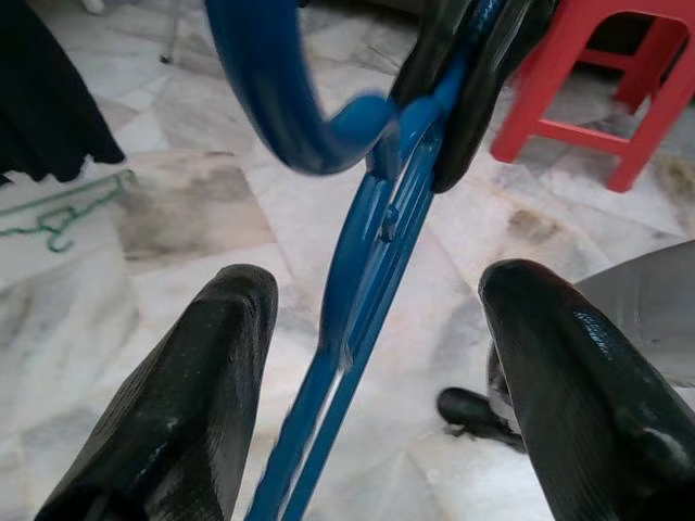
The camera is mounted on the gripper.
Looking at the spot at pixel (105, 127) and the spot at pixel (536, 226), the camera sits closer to the spot at pixel (105, 127).
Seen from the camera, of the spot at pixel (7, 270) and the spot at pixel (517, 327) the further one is the spot at pixel (7, 270).
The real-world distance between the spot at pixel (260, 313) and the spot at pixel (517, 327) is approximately 50 millimetres.
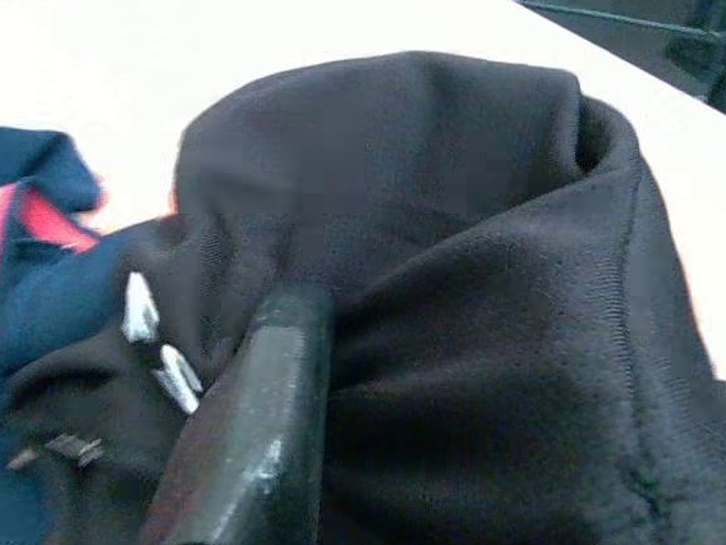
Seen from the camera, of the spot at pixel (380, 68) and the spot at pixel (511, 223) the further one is the spot at pixel (380, 68).
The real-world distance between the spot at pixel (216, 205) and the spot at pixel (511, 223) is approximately 70 millimetres.
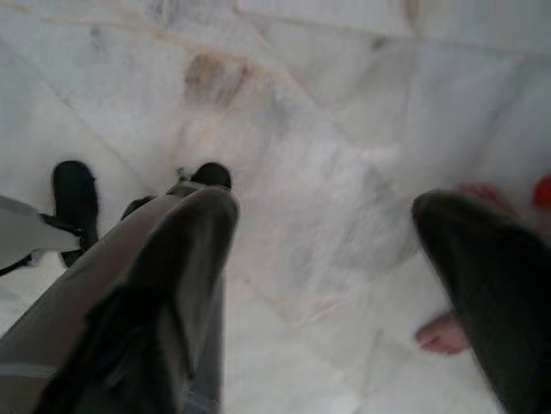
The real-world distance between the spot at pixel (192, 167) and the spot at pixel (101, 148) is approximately 160 millimetres.
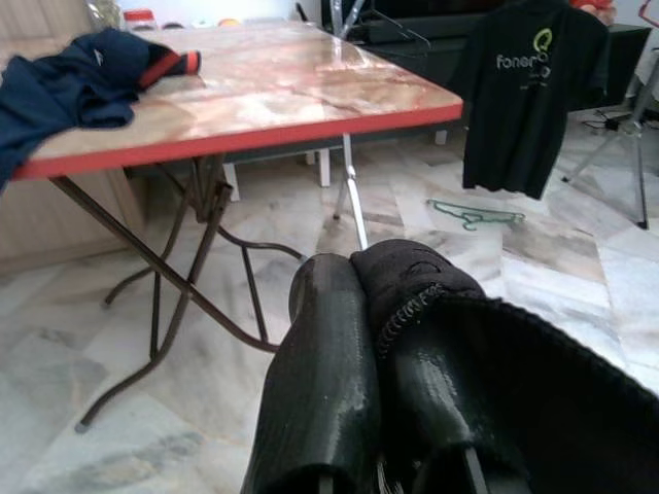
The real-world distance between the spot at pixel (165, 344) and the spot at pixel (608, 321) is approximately 1159 millimetres.
